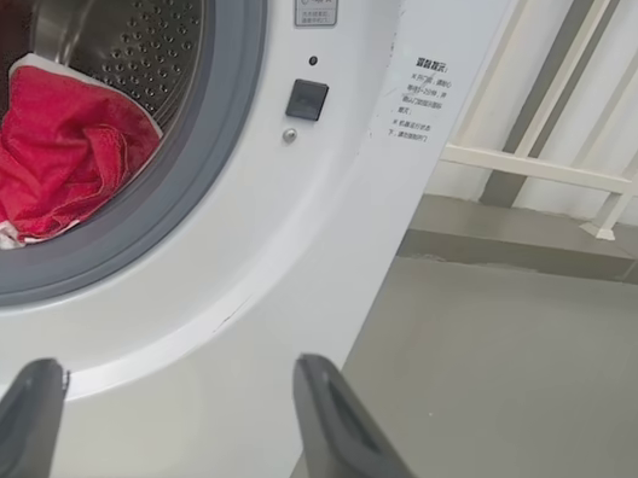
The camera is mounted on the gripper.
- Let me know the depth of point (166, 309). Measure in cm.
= 40.3
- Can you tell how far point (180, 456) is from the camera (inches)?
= 17.9
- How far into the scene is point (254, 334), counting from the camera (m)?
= 0.419
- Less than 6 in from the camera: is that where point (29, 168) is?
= No
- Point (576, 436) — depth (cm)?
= 107.2
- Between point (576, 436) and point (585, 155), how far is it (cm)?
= 75.2
